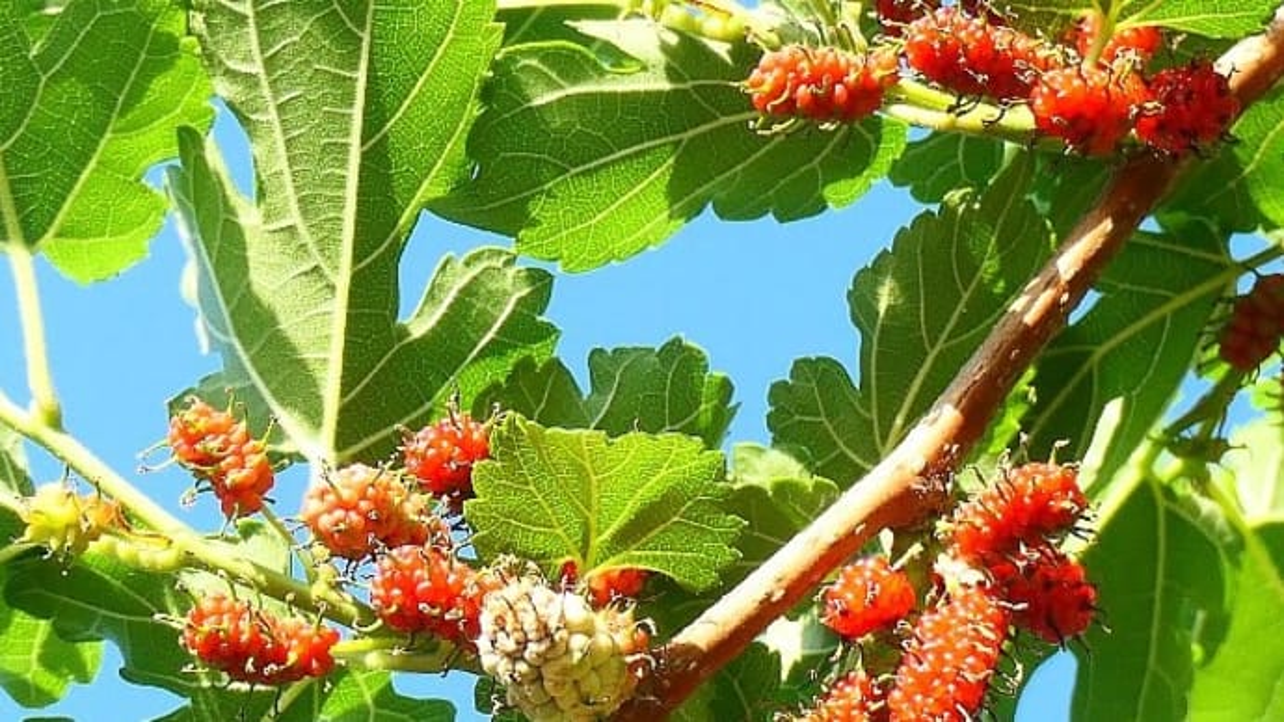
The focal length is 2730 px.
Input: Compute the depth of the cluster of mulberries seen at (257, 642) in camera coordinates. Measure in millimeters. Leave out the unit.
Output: 375
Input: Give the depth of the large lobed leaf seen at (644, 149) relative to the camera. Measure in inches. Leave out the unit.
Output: 17.5
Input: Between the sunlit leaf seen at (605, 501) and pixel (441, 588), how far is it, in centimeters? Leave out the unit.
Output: 2.9
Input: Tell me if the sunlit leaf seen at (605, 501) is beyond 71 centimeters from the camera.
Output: No.
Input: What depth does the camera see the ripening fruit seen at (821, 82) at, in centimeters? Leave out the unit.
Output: 39.9
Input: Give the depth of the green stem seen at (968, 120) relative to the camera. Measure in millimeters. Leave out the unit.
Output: 419
